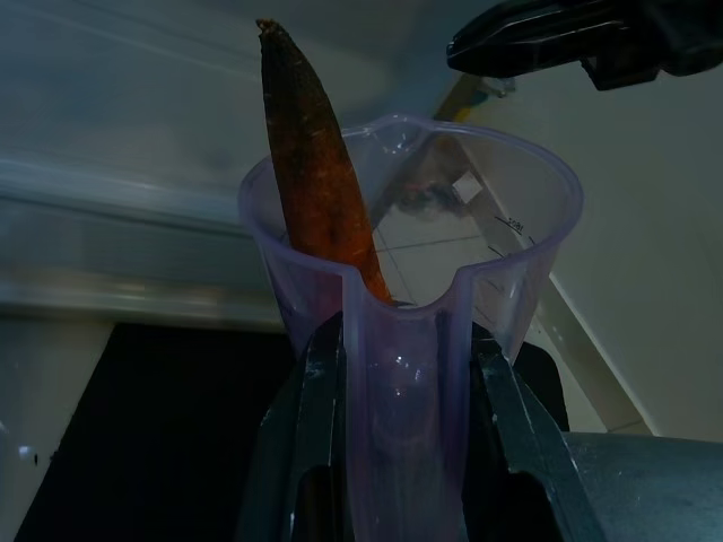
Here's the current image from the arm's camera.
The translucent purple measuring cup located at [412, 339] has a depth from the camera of 9 cm.
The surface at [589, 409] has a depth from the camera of 96 cm.
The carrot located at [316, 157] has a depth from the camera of 13 cm.
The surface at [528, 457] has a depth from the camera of 7 cm.
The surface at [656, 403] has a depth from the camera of 88 cm.
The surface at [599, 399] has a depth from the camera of 95 cm.
